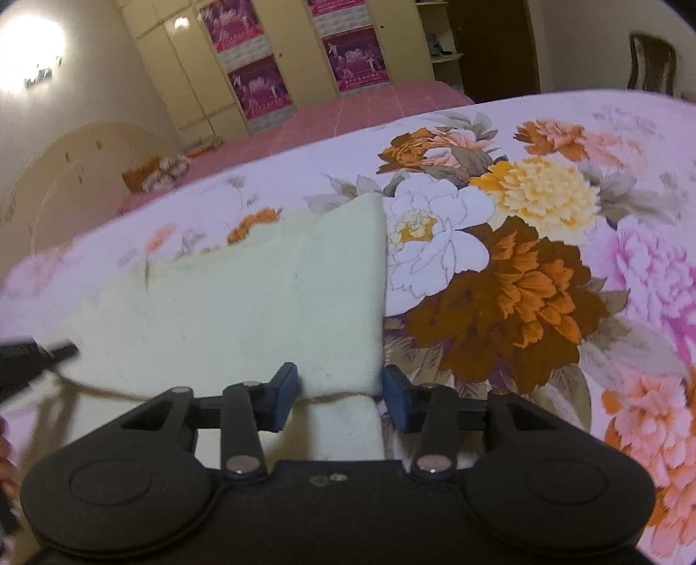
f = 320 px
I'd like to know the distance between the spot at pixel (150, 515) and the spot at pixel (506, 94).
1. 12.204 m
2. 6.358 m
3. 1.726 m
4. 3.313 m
4.

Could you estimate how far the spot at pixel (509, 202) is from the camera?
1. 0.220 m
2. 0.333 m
1.

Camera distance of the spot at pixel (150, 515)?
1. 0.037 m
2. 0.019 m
1.

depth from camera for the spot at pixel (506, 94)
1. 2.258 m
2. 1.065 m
1.

